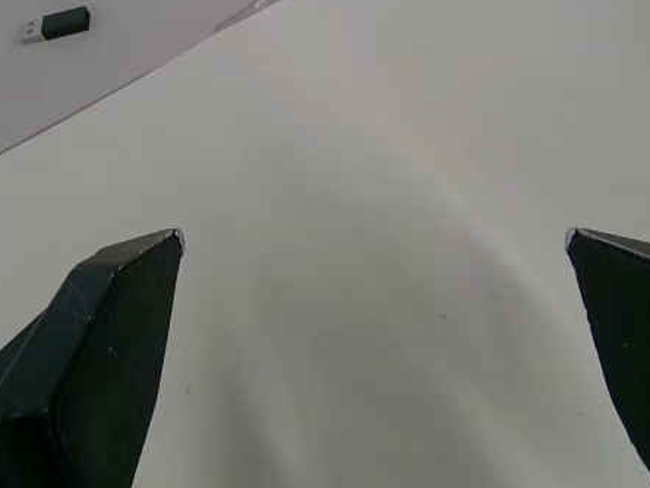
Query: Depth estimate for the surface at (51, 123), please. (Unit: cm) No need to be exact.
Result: roughly 25 centimeters
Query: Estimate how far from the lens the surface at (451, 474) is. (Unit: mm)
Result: roughly 155 millimeters
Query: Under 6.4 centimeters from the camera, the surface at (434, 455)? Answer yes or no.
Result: no
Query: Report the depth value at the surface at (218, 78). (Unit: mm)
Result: roughly 250 millimeters
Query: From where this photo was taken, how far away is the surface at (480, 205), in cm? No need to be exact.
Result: roughly 20 centimeters
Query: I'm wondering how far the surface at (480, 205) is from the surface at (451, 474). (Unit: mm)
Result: roughly 88 millimeters
